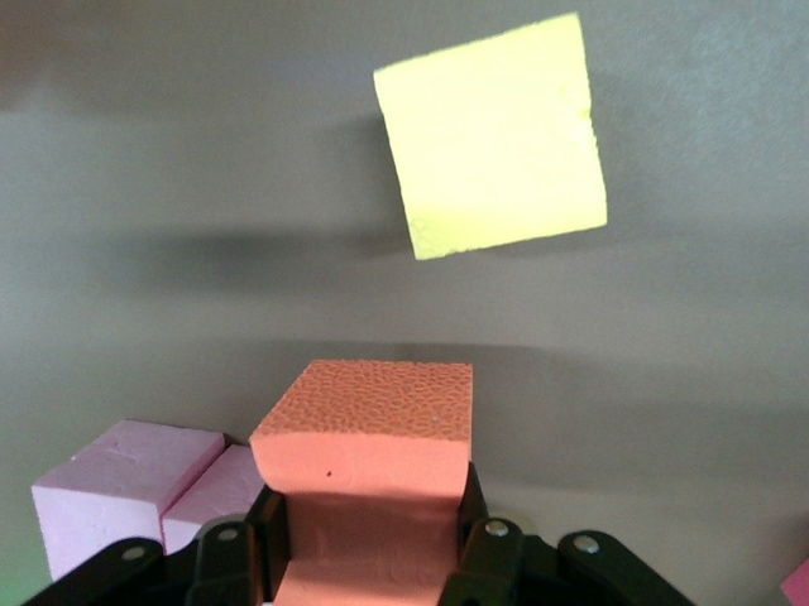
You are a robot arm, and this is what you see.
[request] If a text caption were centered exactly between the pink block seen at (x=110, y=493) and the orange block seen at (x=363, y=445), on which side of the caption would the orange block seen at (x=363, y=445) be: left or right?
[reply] right
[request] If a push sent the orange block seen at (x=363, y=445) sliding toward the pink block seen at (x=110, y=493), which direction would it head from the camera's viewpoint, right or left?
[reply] left
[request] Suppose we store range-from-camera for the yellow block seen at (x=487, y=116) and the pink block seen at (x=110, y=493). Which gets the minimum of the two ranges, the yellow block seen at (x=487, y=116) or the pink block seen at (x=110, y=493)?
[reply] the yellow block
